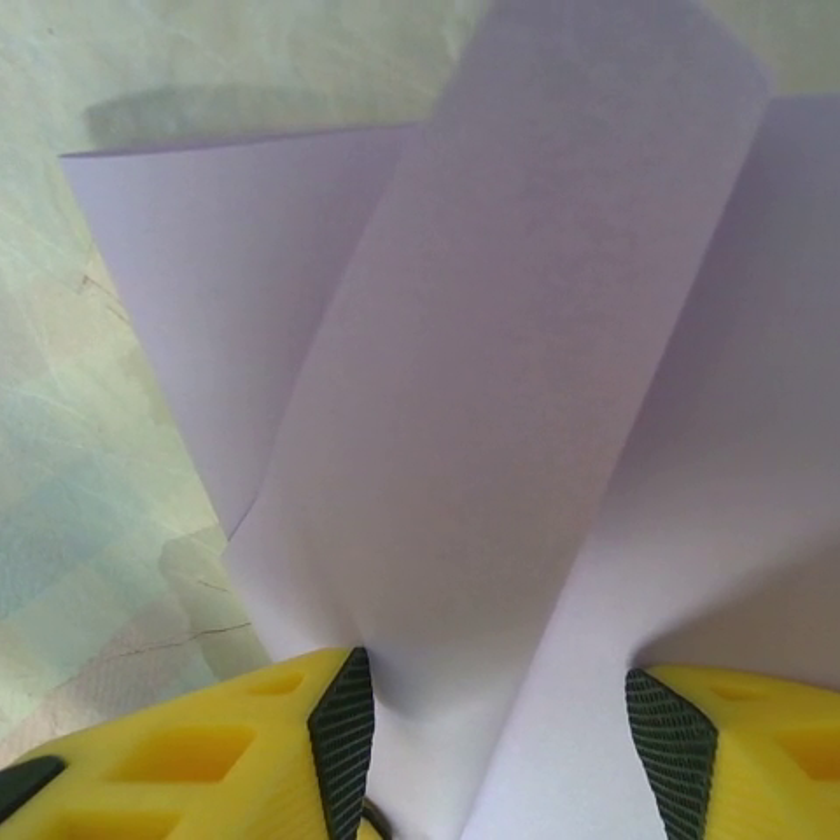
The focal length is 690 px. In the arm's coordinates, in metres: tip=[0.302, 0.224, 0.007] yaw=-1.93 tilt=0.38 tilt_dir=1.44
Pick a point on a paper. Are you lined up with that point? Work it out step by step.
Paper: pixel (438, 307)
Going straight down, the gripper lands at: (519, 668)
Offset right in the image ≈ -0.008 m
Offset up in the image ≈ 0.053 m
Image right, in the arm's axes = (cos(yaw), sin(yaw)) = (cos(-1.93), sin(-1.93)) = (-0.352, -0.936)
Image up, in the arm's axes = (-sin(yaw), cos(yaw)) = (0.936, -0.352)
Move = offset right × image right + offset up × image up = -0.008 × (-0.352, -0.936) + 0.053 × (0.936, -0.352) = (0.052, -0.011) m
New position = tip + move = (0.302, 0.224) + (0.052, -0.011) = (0.354, 0.213) m
Length of the move = √(0.052² + (-0.011)²) = 0.053 m
Lined up (within 0.02 m)? 0.053 ≥ 0.02, so no
